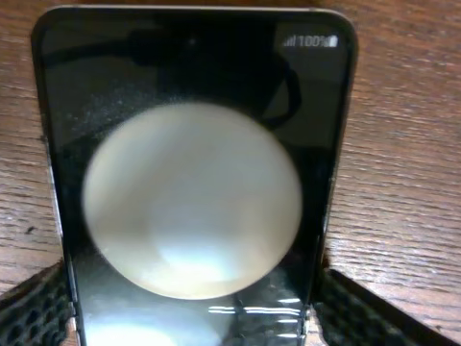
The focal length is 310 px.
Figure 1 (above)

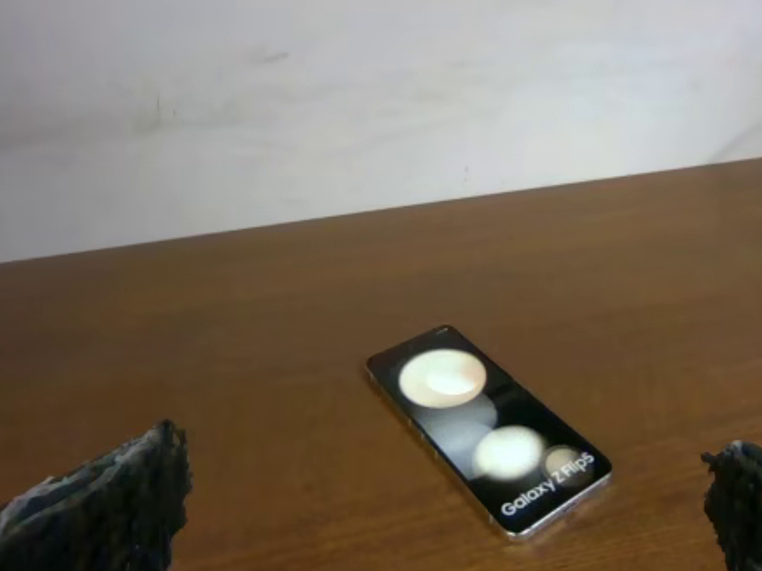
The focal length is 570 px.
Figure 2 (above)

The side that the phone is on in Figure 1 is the left.
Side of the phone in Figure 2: right.
